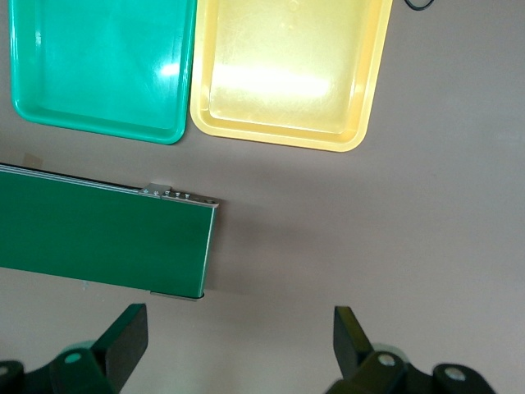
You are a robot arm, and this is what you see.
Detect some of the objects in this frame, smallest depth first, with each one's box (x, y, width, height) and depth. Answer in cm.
1. green plastic tray: [0, 164, 218, 135], 46.8 cm
2. green plastic tray: [9, 0, 187, 144], 47.2 cm
3. yellow plastic tray: [190, 0, 202, 152], 48.0 cm

